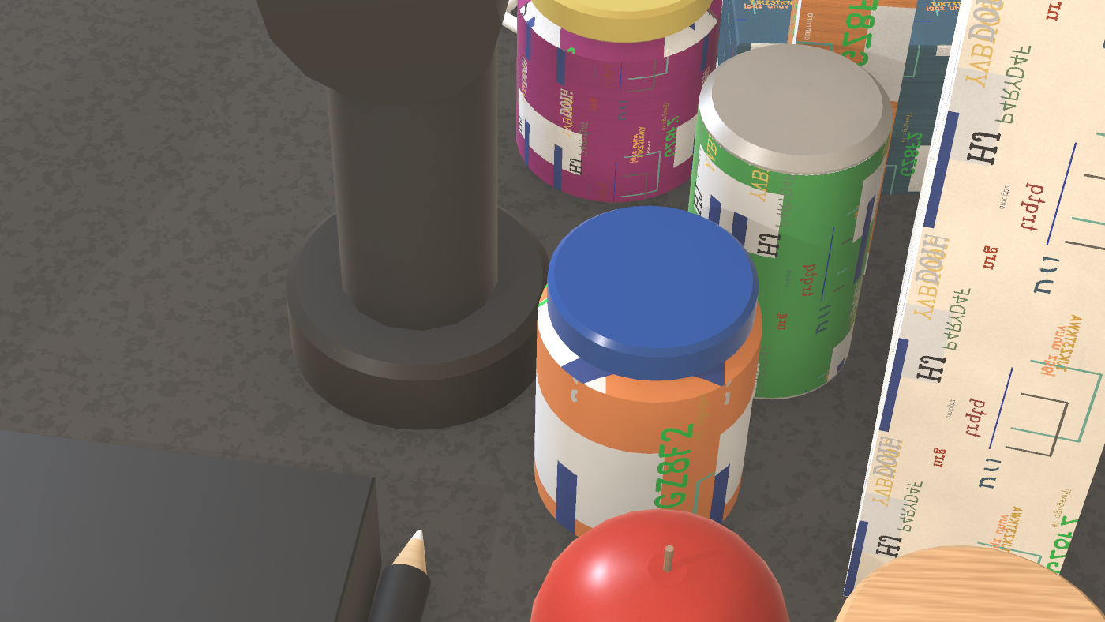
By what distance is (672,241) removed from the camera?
2.128 ft

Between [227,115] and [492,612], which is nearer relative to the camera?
[492,612]

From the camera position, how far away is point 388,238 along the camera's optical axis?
68.4 cm

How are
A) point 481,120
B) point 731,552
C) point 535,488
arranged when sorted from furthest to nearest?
point 535,488
point 481,120
point 731,552

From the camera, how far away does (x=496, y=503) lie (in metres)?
0.706

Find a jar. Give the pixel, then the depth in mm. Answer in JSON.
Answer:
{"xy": [645, 368], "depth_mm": 620}

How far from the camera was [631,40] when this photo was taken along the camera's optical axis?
749 millimetres

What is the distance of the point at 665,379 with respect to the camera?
624 millimetres

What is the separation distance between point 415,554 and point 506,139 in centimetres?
22.8

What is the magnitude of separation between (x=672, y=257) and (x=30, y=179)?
1.014 ft

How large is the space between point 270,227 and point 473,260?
0.429 feet

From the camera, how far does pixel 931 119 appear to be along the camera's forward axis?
31.11 inches

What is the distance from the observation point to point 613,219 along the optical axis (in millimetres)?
655

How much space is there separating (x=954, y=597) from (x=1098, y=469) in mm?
193

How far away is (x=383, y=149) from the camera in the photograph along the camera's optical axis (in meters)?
0.654

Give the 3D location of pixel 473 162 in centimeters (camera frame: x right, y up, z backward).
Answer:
(-2.7, 5.0, -66.9)

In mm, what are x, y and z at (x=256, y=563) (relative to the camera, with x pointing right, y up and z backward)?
(-93, -79, -625)

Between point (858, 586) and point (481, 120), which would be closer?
point (858, 586)
